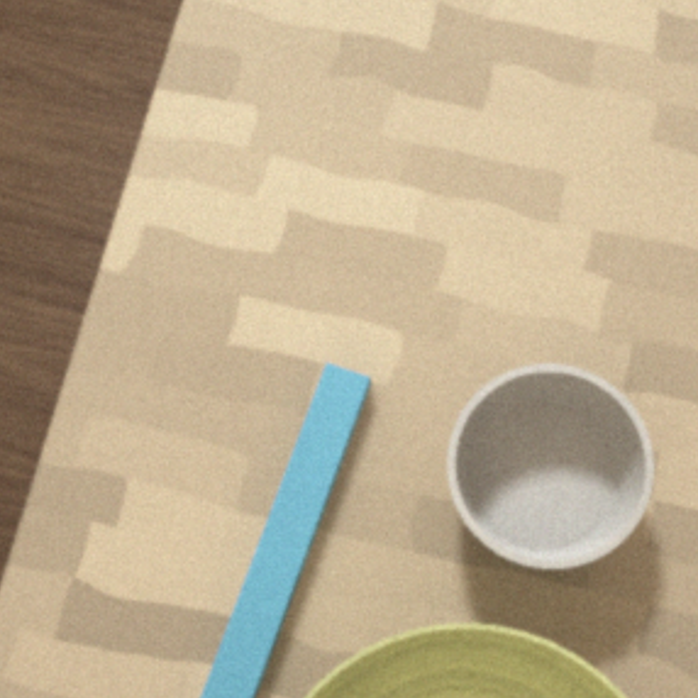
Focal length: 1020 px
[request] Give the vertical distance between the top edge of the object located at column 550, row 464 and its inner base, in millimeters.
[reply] 28
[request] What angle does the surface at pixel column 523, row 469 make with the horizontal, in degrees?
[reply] 0
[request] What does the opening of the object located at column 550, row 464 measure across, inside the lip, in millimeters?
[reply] 61
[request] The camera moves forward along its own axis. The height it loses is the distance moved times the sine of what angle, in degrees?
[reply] 75
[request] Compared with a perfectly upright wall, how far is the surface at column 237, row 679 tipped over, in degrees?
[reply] 90
